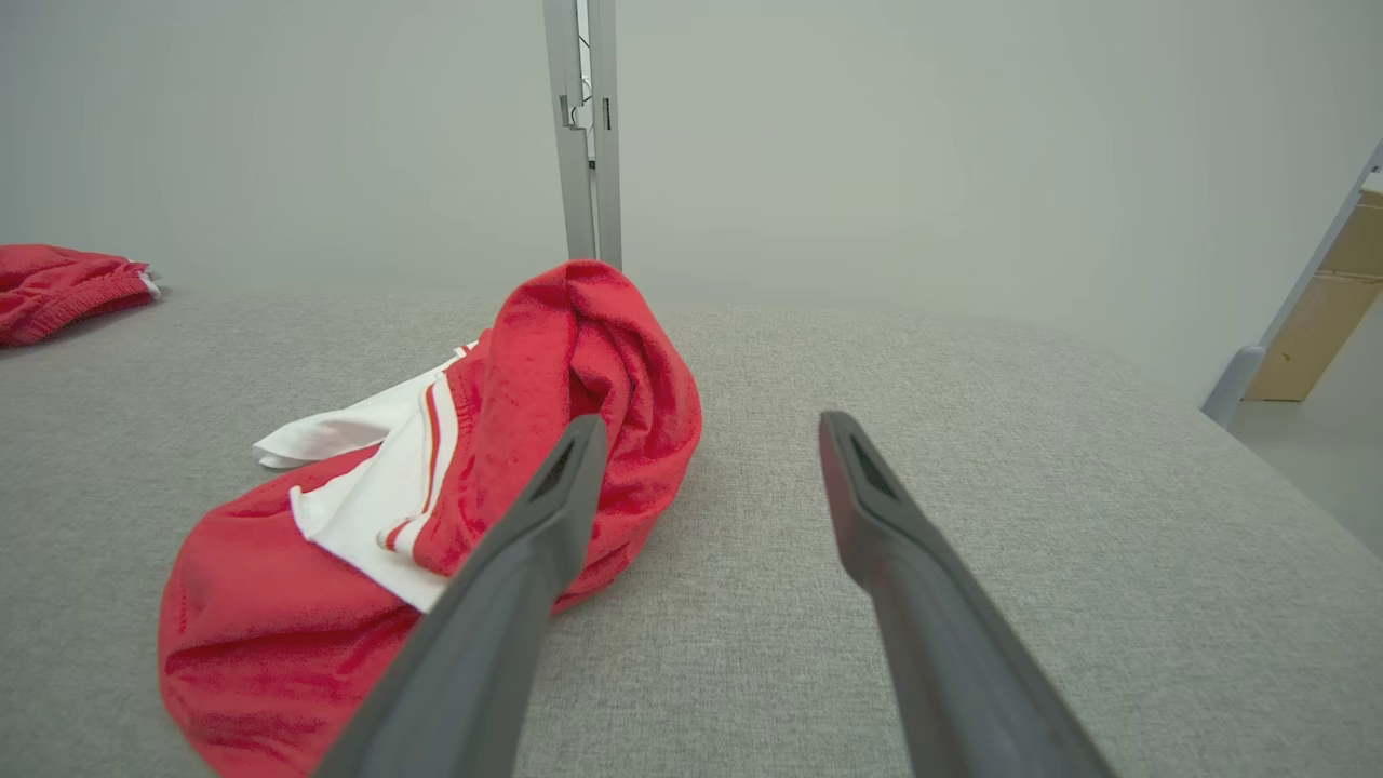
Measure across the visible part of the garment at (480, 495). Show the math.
True span ≈ 20.3 cm
Edge pixels: (174, 719), (676, 354)
Apparent span = √((676 - 174)² + (719 - 354)²) = 621 px
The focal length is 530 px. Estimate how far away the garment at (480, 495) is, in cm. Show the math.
Depth = focal length × true span / apparent span = 530 × 20.3 / 621 = 17.3 cm
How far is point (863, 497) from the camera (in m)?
0.083
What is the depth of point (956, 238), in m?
0.715
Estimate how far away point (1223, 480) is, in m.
0.299
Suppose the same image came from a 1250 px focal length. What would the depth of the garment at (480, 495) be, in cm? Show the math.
Depth = focal length × true span / apparent span = 1250 × 20.3 / 621 = 40.9 cm
